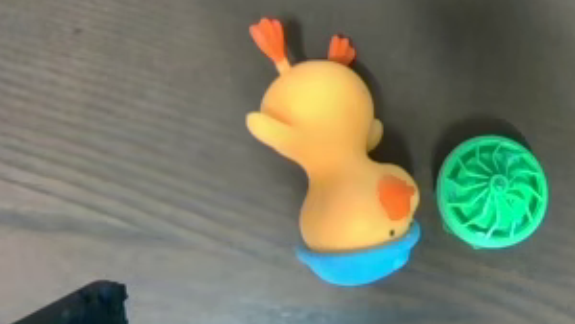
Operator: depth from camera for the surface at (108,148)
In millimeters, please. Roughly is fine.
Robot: 326 mm
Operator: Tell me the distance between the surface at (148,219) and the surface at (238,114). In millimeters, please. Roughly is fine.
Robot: 65 mm
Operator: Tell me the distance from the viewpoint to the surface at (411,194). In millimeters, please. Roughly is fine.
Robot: 265 mm
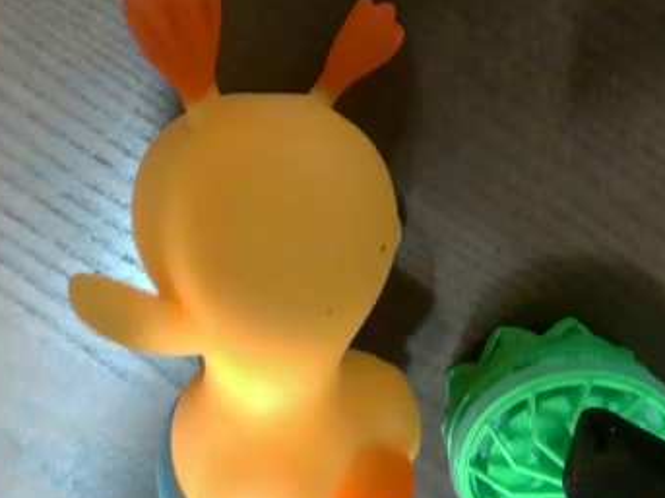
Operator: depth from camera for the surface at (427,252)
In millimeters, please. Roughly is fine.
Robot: 154 mm
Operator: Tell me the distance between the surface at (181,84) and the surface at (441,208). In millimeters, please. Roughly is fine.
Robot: 72 mm
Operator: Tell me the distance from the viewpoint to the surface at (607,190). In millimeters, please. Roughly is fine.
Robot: 149 mm
